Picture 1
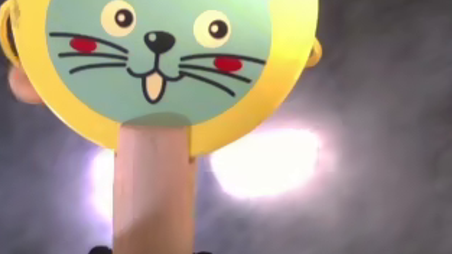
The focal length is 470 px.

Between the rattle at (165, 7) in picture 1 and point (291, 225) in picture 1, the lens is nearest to the rattle at (165, 7) in picture 1.
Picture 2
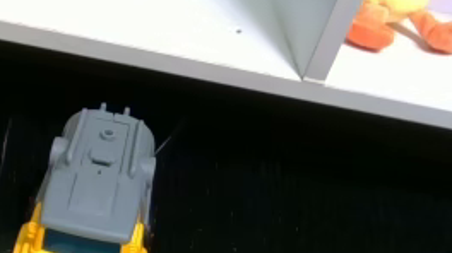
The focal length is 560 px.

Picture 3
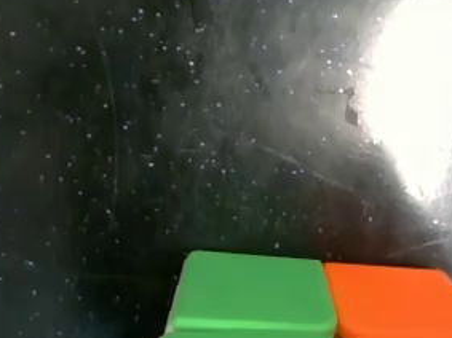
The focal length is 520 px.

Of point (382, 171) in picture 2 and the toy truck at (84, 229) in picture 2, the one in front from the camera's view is the toy truck at (84, 229) in picture 2.
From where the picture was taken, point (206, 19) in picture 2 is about 341 millimeters away.
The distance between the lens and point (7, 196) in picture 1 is 268 millimeters.
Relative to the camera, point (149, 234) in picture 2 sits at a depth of 319 millimeters.
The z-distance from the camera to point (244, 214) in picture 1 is 288 millimeters.
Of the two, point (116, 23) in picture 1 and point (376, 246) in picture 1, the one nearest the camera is point (116, 23) in picture 1.
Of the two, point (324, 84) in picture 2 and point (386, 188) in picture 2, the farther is point (386, 188) in picture 2.
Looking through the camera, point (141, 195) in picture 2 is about 238 millimeters away.
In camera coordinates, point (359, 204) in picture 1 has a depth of 296 millimeters.
